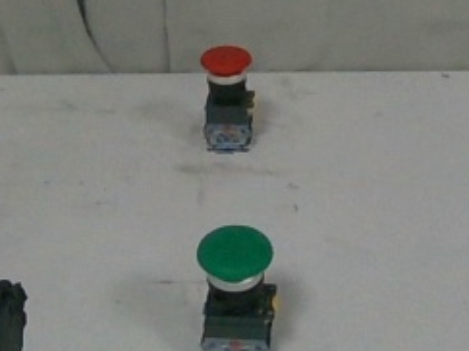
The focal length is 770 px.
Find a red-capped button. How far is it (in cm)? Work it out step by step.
Pixel: (220, 62)
Opposite edges: (201, 61), (251, 61)
Size in pixels = 251 - 201 = 50 px
Actual size ≈ 3.7 cm
Distance from the camera = focal length * actual size / size in pixels = 770 * 3.7 / 50 = 57.0 cm
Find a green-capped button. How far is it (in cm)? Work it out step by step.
Pixel: (234, 251)
Opposite edges: (197, 254), (273, 254)
Size in pixels = 273 - 197 = 76 px
Actual size ≈ 3.8 cm
Distance from the camera = focal length * actual size / size in pixels = 770 * 3.8 / 76 = 38.5 cm
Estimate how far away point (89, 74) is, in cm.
71.6
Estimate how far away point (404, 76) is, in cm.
70.2
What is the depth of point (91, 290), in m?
0.475
